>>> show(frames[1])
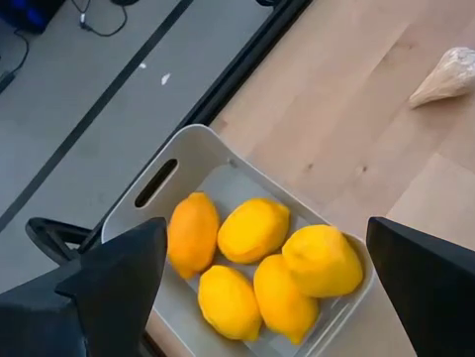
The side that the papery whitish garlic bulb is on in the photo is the right.
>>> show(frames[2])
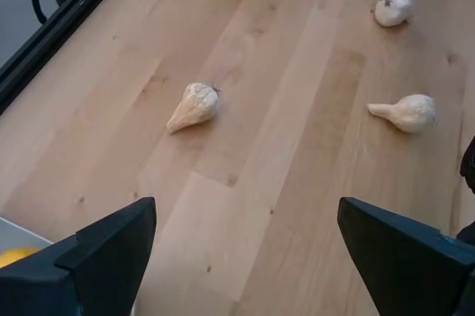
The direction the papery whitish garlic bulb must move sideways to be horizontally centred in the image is left.
